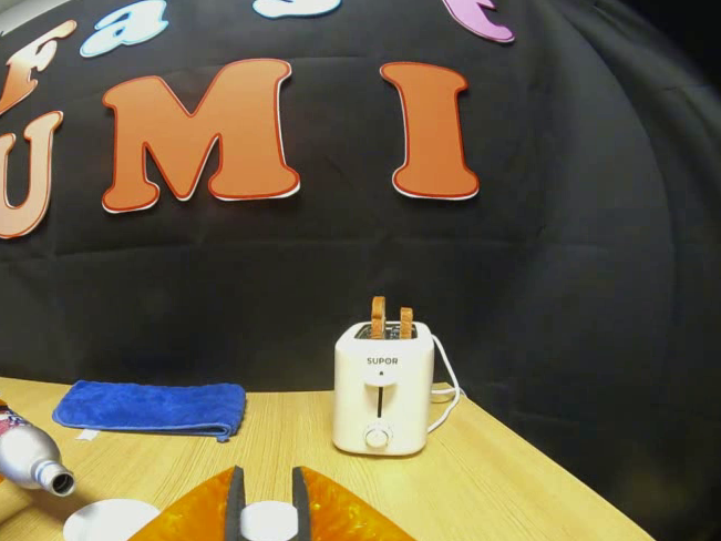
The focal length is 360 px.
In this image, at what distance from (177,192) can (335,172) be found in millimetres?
268

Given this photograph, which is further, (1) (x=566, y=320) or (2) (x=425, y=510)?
(1) (x=566, y=320)

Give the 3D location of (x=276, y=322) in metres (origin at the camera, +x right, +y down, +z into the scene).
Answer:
(-0.141, 0.099, 0.580)

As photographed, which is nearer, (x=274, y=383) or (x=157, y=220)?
(x=157, y=220)

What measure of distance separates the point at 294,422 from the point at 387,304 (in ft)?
0.87

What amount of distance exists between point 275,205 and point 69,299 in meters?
0.46

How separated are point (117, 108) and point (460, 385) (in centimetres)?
88.6

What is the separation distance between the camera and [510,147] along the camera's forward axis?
557 millimetres

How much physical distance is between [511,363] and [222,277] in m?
0.55

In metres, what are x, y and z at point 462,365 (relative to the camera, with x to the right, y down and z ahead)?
(0.195, 0.186, 0.612)

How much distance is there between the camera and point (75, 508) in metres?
0.18

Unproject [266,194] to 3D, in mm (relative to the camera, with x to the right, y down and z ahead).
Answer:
(-147, -143, 553)

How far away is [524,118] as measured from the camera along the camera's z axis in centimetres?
55.3

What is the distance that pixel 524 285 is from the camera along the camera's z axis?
0.59m

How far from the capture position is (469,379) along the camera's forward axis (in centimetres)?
61.3

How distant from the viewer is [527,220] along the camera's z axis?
1.886 feet

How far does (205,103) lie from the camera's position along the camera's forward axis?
0.52 m

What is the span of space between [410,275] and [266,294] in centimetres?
24.4

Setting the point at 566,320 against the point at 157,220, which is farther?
the point at 566,320

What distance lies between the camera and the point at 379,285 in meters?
0.59

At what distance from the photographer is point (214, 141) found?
20.93 inches
